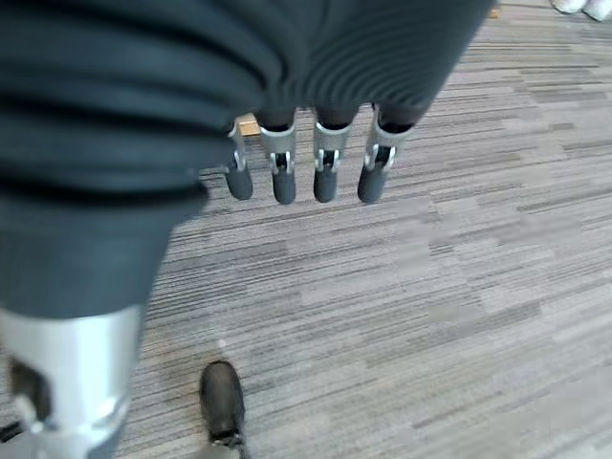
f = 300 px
what is distance of point (110, 173) to the camera
I need it in millimeters. Roughly is fine. Digits only. 57
camera to point (453, 39) distance pls
I need it in millimeters. Roughly is fine. Digits only. 67
Which is nearer to the camera, would you say: point (293, 405) or point (382, 230)? point (293, 405)
Estimate the camera's range to point (456, 378). I need it in millimeters. Roughly is fine. Digits only. 670
distance from point (382, 230) to point (453, 39) (millimeters)? Roughly is fine. Digits only. 696
